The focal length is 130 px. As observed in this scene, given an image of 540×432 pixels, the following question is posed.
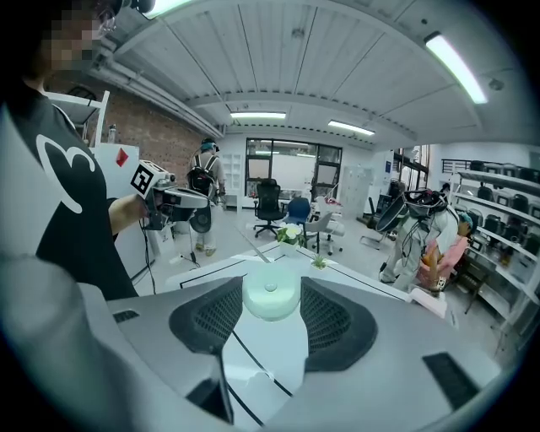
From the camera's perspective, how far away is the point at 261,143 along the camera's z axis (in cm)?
416.8

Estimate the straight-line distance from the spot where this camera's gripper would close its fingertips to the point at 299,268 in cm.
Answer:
42.5

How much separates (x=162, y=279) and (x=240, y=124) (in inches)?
176.94

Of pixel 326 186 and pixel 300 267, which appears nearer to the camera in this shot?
pixel 300 267

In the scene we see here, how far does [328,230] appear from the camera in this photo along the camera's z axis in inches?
73.32

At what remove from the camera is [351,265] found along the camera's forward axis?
1.73 m

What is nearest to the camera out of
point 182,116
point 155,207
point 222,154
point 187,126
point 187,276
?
point 155,207

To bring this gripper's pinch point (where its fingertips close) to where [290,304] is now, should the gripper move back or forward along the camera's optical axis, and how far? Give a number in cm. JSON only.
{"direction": "back", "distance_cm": 1.9}

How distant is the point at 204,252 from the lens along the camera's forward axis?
192.7 cm

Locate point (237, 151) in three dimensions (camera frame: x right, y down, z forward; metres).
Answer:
(-1.145, -2.223, 4.086)

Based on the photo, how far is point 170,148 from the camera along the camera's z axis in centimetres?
206.5

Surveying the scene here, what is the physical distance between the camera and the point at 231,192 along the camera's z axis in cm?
382.3

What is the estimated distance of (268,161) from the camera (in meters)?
4.35

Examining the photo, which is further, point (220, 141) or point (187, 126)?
point (220, 141)

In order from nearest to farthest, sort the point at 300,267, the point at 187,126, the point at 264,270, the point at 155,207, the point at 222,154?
the point at 264,270
the point at 155,207
the point at 300,267
the point at 187,126
the point at 222,154

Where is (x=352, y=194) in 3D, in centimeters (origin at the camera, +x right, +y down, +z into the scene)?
(280.2, -71.9, 391.4)

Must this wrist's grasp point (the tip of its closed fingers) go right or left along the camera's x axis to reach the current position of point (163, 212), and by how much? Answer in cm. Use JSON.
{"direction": "left", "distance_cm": 25.5}

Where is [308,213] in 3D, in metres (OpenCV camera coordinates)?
(0.694, -0.028, 2.281)

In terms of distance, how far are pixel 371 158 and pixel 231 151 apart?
17.053 ft

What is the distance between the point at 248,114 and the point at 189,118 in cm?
134.6

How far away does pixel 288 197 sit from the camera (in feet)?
15.26

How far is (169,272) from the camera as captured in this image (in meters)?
1.33

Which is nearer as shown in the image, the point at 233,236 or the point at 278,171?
the point at 233,236

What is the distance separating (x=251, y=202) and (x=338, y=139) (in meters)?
3.84

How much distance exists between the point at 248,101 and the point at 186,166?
204.9cm

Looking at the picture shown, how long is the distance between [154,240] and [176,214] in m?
1.91

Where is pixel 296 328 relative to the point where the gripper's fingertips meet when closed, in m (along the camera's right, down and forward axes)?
(0.071, 0.227, 0.144)
